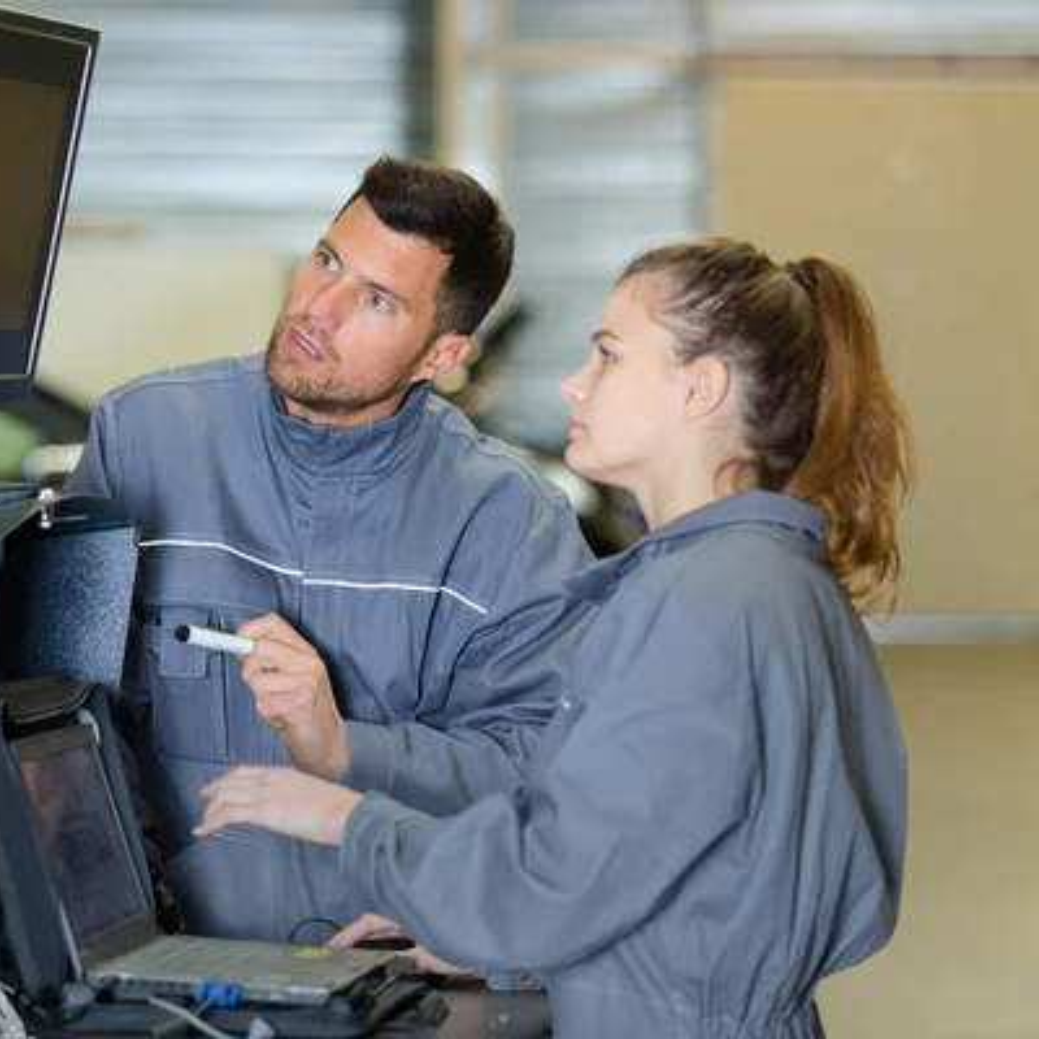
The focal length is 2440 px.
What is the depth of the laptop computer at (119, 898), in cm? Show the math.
Edge pixels: (10, 743), (331, 1000)
Actual size ≈ 35.5 cm
Size in pixels = √((331 - 10)² + (1000 - 743)²) = 411 px
Depth = focal length · actual size / size in pixels = 2440 · 35.5 / 411 = 210.8 cm
